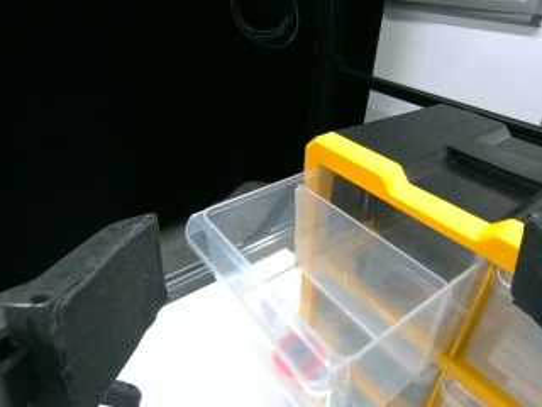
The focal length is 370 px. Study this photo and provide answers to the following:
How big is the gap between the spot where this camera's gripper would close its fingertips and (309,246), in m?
0.147

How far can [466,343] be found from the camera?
8.12 inches

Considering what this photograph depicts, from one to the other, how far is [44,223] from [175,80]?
0.644m

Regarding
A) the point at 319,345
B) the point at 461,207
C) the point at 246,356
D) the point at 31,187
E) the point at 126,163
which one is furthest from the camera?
the point at 126,163

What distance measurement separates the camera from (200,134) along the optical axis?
1.454m

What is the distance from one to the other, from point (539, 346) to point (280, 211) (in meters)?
0.161

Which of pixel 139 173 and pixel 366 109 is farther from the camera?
pixel 366 109

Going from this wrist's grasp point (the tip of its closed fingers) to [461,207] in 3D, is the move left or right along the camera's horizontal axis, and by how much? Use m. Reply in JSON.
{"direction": "right", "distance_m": 0.083}

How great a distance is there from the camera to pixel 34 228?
4.202ft

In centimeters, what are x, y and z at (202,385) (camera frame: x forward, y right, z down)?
(43.0, -7.7, 20.9)

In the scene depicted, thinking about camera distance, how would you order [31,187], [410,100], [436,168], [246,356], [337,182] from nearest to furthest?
1. [436,168]
2. [337,182]
3. [246,356]
4. [410,100]
5. [31,187]

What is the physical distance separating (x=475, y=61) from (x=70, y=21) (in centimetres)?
126.3

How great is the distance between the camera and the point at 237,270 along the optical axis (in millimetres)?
175

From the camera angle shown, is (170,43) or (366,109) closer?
(170,43)

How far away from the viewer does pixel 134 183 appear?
1.407 meters

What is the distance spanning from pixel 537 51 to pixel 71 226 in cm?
163.8

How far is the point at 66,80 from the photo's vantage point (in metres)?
1.118

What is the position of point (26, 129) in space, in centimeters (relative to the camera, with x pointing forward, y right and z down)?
(112.3, -70.1, -21.3)

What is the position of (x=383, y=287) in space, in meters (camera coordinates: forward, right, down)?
(0.207, 0.065, 0.048)

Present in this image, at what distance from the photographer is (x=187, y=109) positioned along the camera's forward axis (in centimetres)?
137.2

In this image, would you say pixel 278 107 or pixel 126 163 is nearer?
pixel 126 163

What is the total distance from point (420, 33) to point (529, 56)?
39.9 cm

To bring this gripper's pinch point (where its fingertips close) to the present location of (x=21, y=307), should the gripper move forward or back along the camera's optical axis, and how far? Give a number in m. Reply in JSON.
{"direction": "back", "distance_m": 0.051}

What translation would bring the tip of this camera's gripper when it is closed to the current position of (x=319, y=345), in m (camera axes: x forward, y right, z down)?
(0.024, -0.001, 0.046)

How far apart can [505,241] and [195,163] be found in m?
1.422

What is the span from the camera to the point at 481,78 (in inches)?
47.70

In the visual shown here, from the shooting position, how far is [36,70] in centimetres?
106.7
